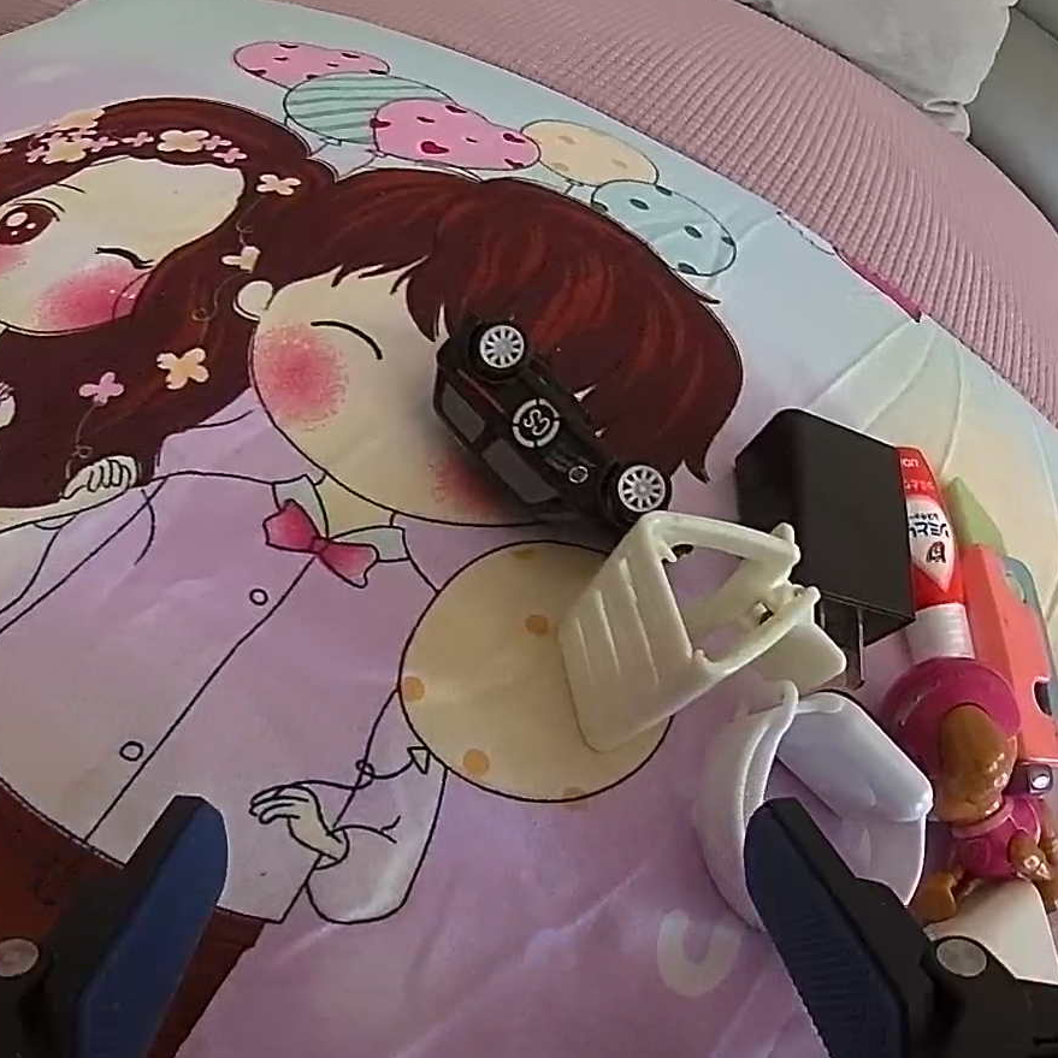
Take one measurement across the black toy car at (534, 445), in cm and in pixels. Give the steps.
True size ≈ 2.4 cm
Edges: (501, 479), (577, 402)
Size in pixels = sqrt((577 - 501)^2 + (479 - 402)^2) = 108 px
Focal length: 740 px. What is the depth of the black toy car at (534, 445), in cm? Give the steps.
Depth = focal length * true size / size in pixels = 740 * 2.4 / 108 = 16.4 cm
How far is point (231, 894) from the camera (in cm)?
12.3
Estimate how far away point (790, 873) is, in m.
0.097
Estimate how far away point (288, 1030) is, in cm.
11.4
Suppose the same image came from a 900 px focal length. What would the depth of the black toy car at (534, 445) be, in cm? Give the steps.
Depth = focal length * true size / size in pixels = 900 * 2.4 / 108 = 20.0 cm
